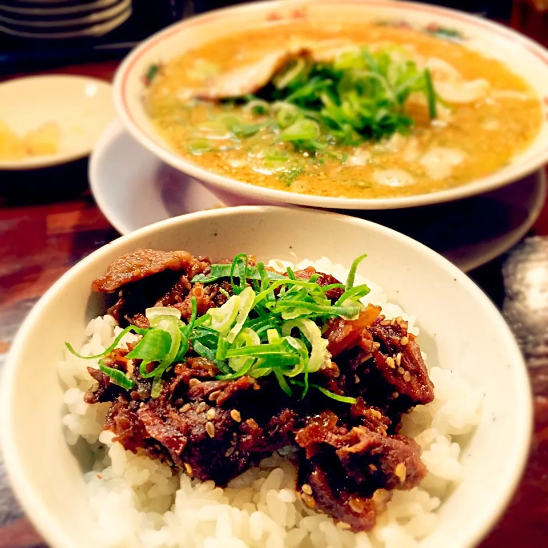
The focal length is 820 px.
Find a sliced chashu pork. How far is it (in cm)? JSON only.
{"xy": [264, 69], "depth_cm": 31.3}
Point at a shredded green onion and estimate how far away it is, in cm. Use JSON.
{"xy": [246, 329], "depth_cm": 18.9}
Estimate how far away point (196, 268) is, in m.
0.211
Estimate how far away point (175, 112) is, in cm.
30.9
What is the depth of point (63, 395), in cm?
19.8
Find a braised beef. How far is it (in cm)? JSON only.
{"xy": [259, 407], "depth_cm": 18.7}
